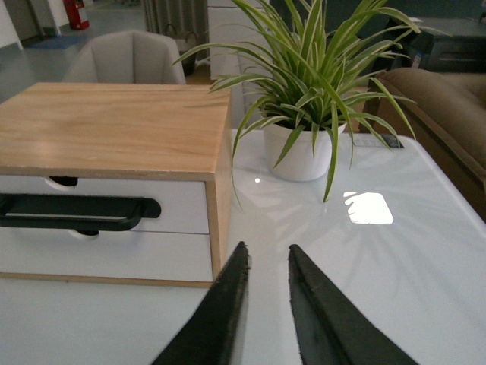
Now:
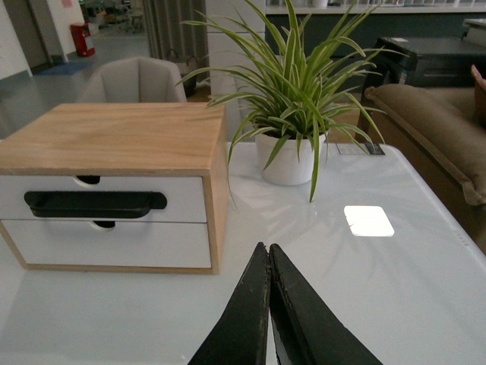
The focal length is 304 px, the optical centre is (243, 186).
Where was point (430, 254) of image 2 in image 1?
[461, 267]
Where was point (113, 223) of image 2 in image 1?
[96, 231]
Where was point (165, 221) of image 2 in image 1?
[160, 231]
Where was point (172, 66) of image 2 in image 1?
[170, 42]
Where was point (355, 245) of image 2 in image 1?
[375, 254]
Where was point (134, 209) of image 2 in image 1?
[120, 218]
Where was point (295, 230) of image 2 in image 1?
[308, 235]
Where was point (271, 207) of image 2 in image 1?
[280, 206]
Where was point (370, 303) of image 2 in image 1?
[396, 327]
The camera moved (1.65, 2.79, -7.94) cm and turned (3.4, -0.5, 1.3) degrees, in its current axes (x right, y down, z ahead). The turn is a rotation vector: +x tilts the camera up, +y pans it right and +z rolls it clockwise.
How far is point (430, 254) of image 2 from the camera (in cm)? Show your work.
Match in image 1: (461, 267)
Lens distortion: small
Without the rotation = (461, 267) rotated by (-3.4, 0.5, -1.3) degrees = (471, 282)
Parallax in x = 471 − 430 = 41 px
Pixels from centre = 471 − 243 = 228 px
Depth = (focal length × move right − pixels from centre × move ahead) ÷ parallax = (304 × 1.65 − 228 × (-7.94)) ÷ 41 = (501.6 − (-1810.32)) ÷ 41 = 2311.92 ÷ 41 = 56.4 cm
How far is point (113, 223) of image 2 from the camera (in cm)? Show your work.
Match in image 1: (96, 231)
Lens distortion: small
Without the rotation = (96, 231) rotated by (-3.4, 0.5, -1.3) degrees = (99, 253)
Parallax in y = 253 − 223 = 30 px
Pixels from centre = 253 − 186 = 67 px
Depth = (focal length × move down − pixels from centre × move ahead) ÷ parallax = (304 × 2.79 − 67 × (-7.94)) ÷ 30 = (848.16 − (-531.98)) ÷ 30 = 1380.14 ÷ 30 = 46.0 cm
